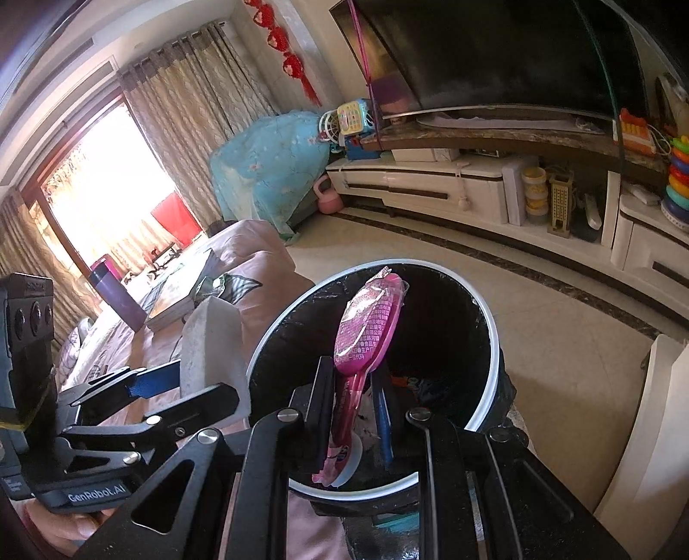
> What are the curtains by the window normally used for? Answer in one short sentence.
They are used to block light and give privacy.
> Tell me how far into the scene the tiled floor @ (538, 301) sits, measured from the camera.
664 mm
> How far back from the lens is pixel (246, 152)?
1617 mm
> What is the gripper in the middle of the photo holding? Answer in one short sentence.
It is holding a pink item with a shiny, clear plastic covering.
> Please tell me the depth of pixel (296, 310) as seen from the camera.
257 mm
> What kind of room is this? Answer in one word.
Indoors, what looks like a living room, so: lounge.
